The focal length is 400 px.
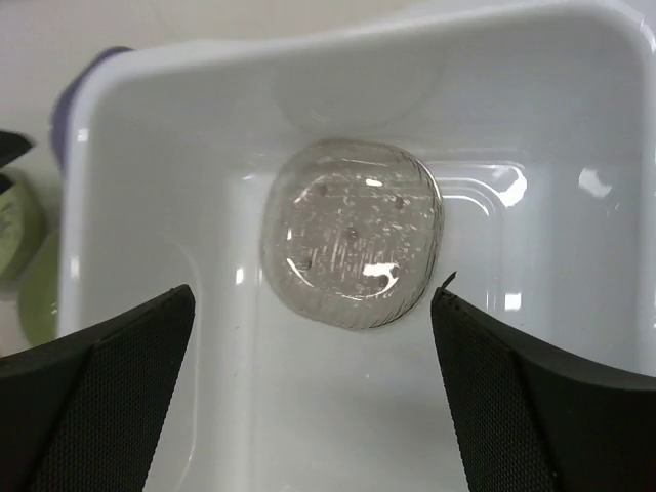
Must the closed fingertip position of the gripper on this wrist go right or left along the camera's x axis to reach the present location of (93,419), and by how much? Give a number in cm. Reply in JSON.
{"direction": "left", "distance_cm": 4.5}

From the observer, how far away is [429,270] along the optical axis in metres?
0.301

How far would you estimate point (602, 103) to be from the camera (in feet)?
0.555

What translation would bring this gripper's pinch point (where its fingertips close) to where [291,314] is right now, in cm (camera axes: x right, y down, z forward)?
(-2.5, 3.6, 19.1)

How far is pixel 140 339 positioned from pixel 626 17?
19.4 centimetres

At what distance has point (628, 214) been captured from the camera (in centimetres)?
15.7

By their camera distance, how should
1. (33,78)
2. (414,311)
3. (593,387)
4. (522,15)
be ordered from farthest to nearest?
1. (33,78)
2. (414,311)
3. (522,15)
4. (593,387)

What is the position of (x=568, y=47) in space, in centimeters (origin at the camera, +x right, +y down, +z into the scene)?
(9.6, -8.2, 15.9)

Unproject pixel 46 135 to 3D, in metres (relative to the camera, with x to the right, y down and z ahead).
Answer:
(-0.323, -0.134, 0.455)

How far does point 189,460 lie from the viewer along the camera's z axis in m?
0.330

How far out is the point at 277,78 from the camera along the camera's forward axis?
0.708 feet

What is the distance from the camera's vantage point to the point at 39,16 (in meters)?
0.463

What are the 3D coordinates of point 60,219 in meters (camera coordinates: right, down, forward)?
(-0.299, -0.036, 0.445)

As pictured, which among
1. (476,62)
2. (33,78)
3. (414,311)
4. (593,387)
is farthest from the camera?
(33,78)

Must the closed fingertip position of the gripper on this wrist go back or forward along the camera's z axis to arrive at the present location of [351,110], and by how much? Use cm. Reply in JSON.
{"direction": "forward", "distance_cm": 9.8}

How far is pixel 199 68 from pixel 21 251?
14.93 inches

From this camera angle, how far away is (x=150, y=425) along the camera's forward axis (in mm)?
114

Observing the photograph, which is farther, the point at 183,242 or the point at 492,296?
the point at 183,242

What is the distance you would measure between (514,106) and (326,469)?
11.81 inches

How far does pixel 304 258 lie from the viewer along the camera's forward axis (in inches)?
13.08

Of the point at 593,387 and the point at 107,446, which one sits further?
the point at 107,446

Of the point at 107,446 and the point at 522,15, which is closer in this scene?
the point at 107,446

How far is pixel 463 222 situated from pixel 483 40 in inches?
5.78

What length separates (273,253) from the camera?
1.117ft

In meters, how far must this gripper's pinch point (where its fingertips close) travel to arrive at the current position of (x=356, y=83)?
0.126

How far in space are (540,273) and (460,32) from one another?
177 mm

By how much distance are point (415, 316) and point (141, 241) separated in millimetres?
207
